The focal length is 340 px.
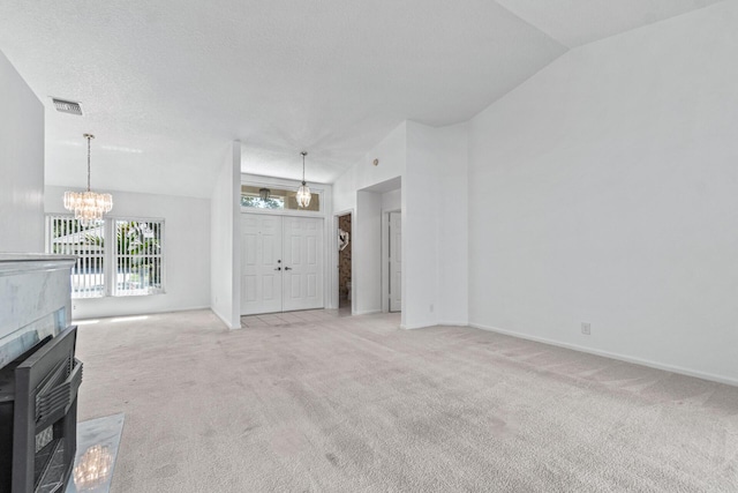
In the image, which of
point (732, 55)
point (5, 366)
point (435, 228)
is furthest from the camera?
point (435, 228)

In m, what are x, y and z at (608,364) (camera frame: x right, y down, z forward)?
(2.53, 1.24, 3.55)

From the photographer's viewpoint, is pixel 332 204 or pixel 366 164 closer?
pixel 366 164

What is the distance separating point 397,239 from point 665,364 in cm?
450

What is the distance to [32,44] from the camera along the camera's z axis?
3.06 m

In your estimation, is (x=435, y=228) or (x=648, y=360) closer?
(x=648, y=360)

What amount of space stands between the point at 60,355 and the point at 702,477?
3241 millimetres

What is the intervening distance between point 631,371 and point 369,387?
2.63 meters

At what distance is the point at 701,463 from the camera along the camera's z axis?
1.85 metres

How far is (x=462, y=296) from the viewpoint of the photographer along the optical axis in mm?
5496

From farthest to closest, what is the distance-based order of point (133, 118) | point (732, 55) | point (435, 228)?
1. point (435, 228)
2. point (133, 118)
3. point (732, 55)

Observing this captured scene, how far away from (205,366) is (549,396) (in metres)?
3.28

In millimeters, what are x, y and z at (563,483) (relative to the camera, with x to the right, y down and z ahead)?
(972, 1183, 1684)

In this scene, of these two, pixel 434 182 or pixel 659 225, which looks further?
pixel 434 182

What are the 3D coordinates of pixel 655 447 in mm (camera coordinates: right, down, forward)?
(1710, 1197, 2008)

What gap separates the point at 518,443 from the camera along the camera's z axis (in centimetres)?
204

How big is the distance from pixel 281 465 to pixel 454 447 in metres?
1.00

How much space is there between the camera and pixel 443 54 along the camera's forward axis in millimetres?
3863

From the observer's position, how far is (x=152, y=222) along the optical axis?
700cm

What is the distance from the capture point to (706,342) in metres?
3.13

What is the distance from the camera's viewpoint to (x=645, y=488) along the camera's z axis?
1648 millimetres

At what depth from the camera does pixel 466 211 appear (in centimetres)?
553

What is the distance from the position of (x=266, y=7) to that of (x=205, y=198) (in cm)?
538
